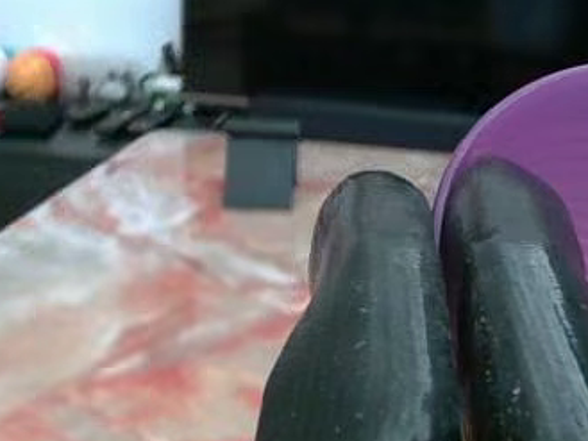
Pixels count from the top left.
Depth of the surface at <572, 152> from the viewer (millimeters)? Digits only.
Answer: 122
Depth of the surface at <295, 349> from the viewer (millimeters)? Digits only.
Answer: 70
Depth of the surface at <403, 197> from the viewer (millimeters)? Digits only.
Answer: 88
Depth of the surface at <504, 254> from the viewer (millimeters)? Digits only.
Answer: 73
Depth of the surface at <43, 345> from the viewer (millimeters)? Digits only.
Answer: 477
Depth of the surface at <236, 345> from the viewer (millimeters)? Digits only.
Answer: 479
